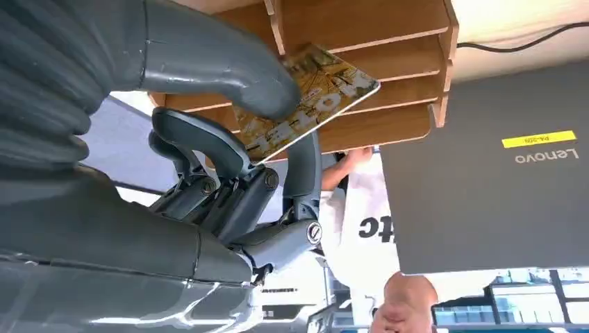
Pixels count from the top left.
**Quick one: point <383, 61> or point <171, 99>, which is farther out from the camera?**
It would be point <171, 99>.

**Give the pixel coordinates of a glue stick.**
This image doesn't seem to have a glue stick in it.

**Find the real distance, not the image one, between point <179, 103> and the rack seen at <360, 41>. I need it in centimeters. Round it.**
Looks like 14 cm.

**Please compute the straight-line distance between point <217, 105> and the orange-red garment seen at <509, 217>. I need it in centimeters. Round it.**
No orange-red garment in view, so I can't say.

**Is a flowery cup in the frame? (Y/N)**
N.

